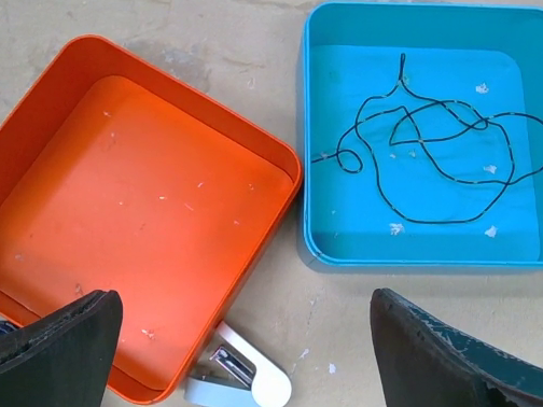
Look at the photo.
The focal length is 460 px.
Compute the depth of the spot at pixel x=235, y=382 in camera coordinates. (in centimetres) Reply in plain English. Roughly 30.5 cm from the viewpoint.
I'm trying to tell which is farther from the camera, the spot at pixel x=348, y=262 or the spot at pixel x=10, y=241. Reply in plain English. It would be the spot at pixel x=10, y=241.
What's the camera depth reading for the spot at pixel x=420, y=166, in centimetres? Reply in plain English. Roughly 35.9 cm.
